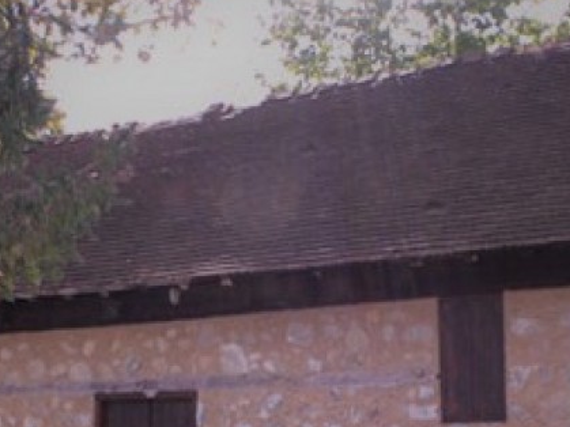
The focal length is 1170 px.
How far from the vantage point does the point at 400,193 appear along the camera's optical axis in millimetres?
11405

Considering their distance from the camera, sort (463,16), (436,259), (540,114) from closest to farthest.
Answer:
(436,259) → (540,114) → (463,16)

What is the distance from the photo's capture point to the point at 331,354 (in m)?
10.8

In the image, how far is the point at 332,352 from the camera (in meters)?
10.8

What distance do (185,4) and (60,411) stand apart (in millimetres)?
5400

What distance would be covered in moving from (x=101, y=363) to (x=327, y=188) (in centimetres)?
298

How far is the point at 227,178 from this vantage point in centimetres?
1333

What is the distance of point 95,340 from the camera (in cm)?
1216

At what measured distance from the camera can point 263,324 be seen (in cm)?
1121

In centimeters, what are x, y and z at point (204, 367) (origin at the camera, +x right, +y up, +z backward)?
(-79, -153, -1147)

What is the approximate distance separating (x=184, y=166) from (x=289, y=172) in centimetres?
180

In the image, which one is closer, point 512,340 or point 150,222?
point 512,340

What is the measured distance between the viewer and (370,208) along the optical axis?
11285mm

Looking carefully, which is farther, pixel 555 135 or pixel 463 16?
pixel 463 16

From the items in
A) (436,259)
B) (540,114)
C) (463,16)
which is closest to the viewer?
(436,259)

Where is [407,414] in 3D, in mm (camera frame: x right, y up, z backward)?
(1089, -1787, -10380)

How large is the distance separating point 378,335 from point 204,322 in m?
1.89

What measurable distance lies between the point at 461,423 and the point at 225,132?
5749mm

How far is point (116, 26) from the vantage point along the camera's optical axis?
771 centimetres

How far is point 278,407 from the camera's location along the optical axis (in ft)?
36.1

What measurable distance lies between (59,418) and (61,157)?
4687 mm

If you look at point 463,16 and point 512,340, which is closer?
point 512,340

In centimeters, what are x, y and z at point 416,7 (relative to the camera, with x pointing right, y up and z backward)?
(318, 497, -2867)
